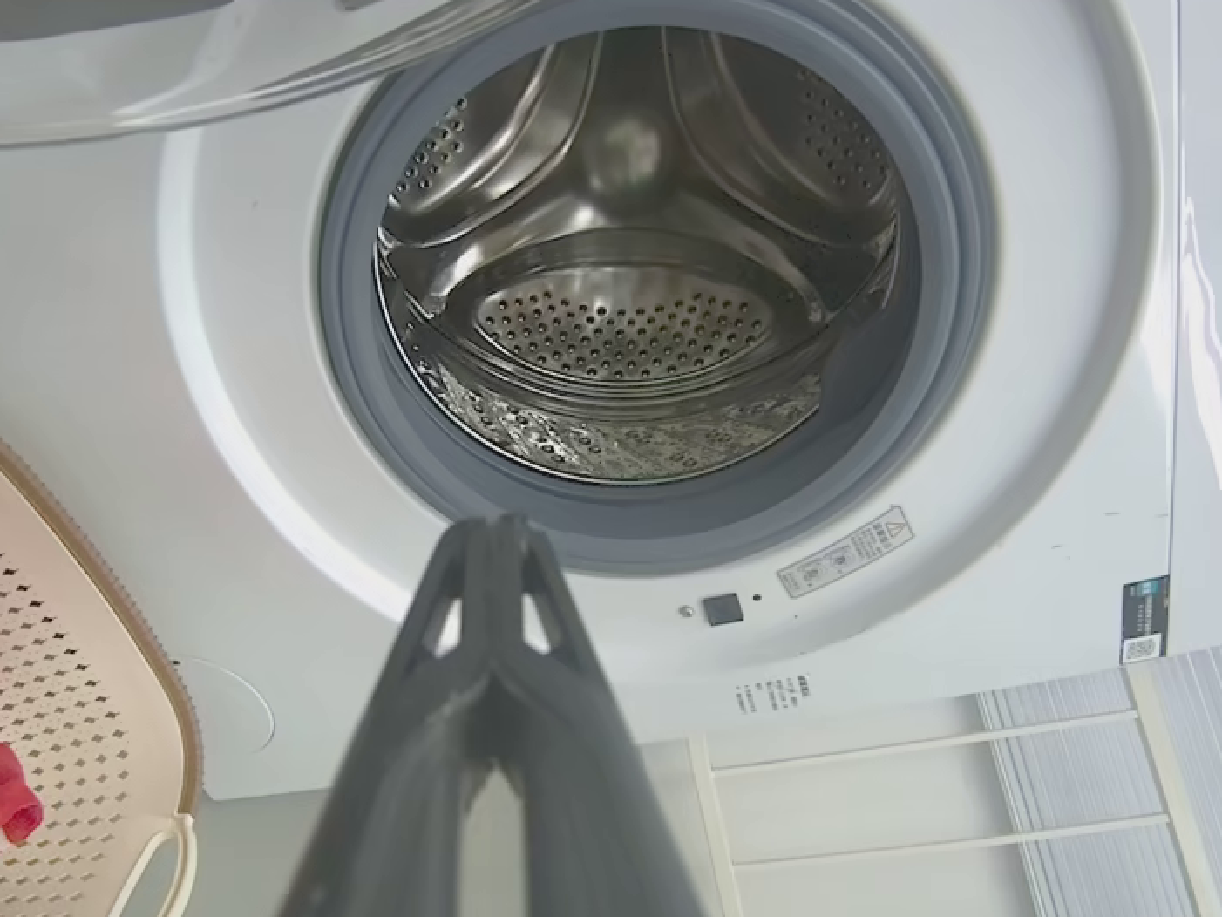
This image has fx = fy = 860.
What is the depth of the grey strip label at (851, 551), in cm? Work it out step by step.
True size: about 8.4 cm
Endpoints: (784, 589), (907, 521)
Size in the image = sqrt((907 - 784)^2 + (589 - 521)^2) = 141 px
Distance from the camera = focal length * true size / size in the image = 860 * 8.4 / 141 = 51.2 cm
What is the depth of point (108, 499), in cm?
54.6
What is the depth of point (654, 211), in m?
0.782
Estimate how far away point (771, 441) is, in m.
0.528
